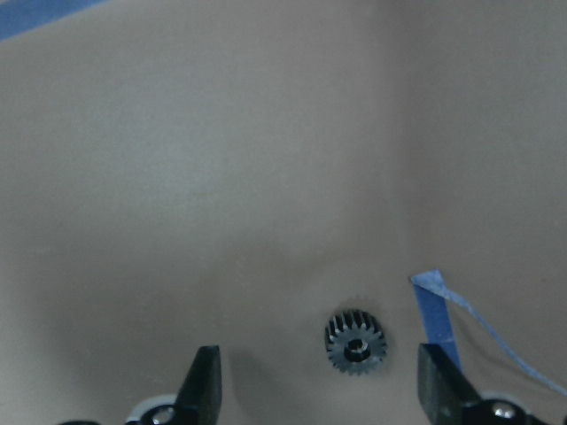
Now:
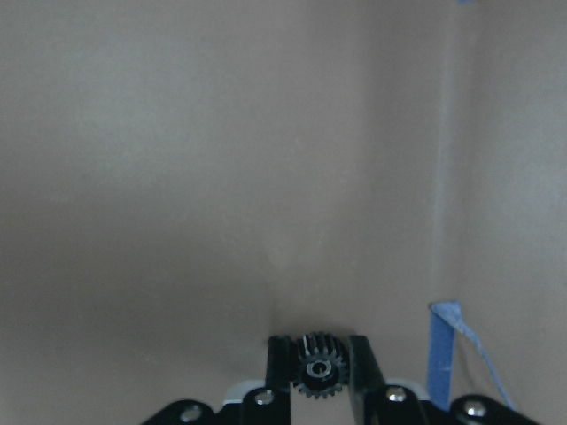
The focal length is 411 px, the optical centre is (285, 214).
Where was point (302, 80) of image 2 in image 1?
[221, 95]
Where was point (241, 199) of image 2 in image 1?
[198, 215]
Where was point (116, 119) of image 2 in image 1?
[75, 171]
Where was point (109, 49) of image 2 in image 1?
[54, 113]
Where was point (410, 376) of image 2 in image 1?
[413, 354]
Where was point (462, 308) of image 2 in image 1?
[442, 275]
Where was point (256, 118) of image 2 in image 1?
[191, 139]
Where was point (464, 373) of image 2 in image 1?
[469, 341]
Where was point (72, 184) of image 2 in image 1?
[54, 234]
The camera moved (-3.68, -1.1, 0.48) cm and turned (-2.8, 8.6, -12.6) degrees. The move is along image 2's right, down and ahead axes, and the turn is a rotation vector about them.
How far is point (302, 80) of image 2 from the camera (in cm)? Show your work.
Match in image 1: (221, 95)
Lens distortion: small
Corrected for the turn = (221, 95) rotated by (2.8, -8.6, 12.6) degrees = (186, 50)
Shift in x = 186 − 302 = -116 px
Pixels from centre = 186 − 285 = -99 px
Depth = (focal length × move right − pixels from centre × move ahead) ÷ shift = (411 × (-3.68) − (-99) × 0.48) ÷ (-116) = (-1512.48 − (-47.52)) ÷ (-116) = -1464.96 ÷ (-116) = 12.6 cm
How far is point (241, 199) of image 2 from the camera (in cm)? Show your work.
Match in image 1: (198, 215)
Lens distortion: small
Corrected for the turn = (198, 215) rotated by (2.8, -8.6, 12.6) degrees = (135, 168)
Shift in x = 135 − 241 = -106 px
Pixels from centre = 135 − 285 = -150 px
Depth = (focal length × move right − pixels from centre × move ahead) ÷ shift = (411 × (-3.68) − (-150) × 0.48) ÷ (-106) = (-1512.48 − (-72)) ÷ (-106) = -1440.48 ÷ (-106) = 13.6 cm
